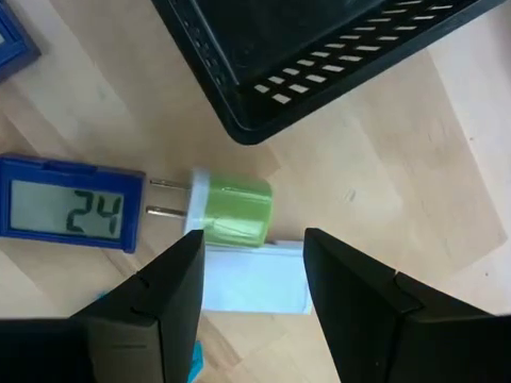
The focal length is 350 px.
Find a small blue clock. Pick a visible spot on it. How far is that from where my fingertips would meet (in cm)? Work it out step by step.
Where the fingertips would meet: pixel (263, 250), depth ~ 10.9 cm
Small blue clock: pixel (56, 201), depth ~ 15.2 cm
Ahead = object depth - fingertip depth = 15.2 - 10.9 = 4.3 cm
Right of the fingertips ~ -8.7 cm
Down from the fingertips ~ -1.4 cm
Total distance = sqrt(ahead**2 + right**2 + down**2) = sqrt(4.3**2 + (-8.7)**2 + (-1.4)**2) = 9.8 cm
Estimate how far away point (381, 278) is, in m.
0.071
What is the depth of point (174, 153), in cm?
16.6
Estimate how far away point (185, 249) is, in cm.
8.9
